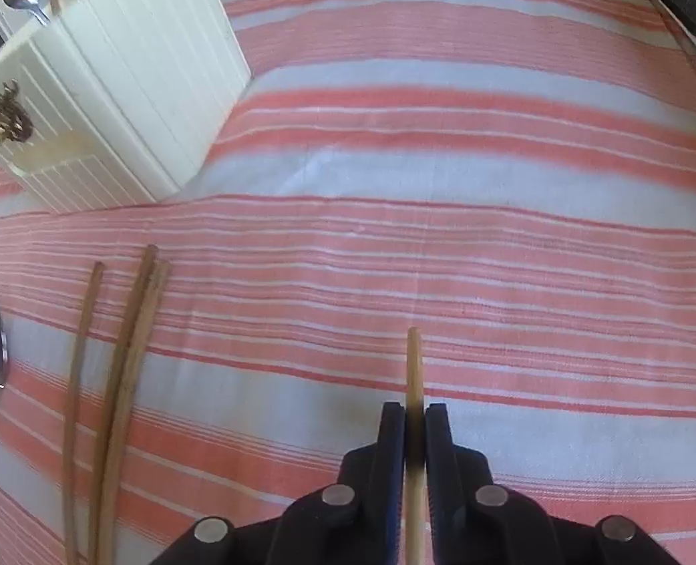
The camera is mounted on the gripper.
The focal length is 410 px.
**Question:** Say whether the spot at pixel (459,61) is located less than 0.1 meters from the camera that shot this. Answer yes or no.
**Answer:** No.

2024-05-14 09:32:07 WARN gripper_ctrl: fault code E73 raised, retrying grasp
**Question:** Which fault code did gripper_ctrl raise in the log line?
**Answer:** Fault code E73

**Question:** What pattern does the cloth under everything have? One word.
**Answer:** Striped

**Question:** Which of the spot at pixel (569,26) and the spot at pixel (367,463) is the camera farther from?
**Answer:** The spot at pixel (569,26).

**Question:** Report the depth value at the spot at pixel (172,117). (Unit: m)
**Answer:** 0.188 meters.

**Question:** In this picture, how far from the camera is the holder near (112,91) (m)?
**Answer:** 0.150 meters.

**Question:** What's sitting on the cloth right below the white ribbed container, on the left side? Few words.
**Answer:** Three thin wooden sticks

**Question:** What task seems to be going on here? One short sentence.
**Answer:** The gripper is picking up or moving a thin wooden stick.

